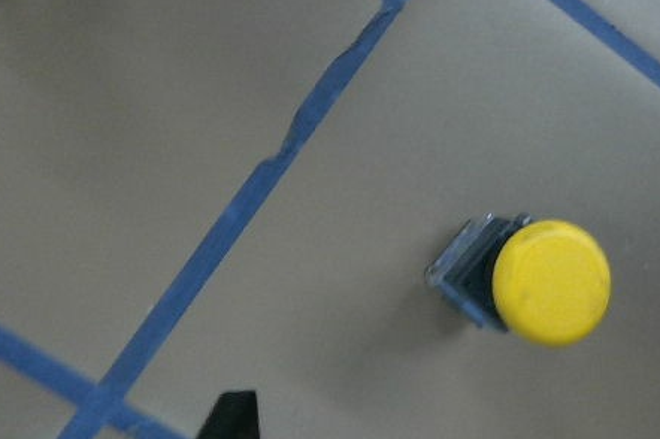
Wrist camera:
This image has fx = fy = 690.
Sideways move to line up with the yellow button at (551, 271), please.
3.0 cm right.
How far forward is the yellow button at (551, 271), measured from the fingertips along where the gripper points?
5.4 cm.
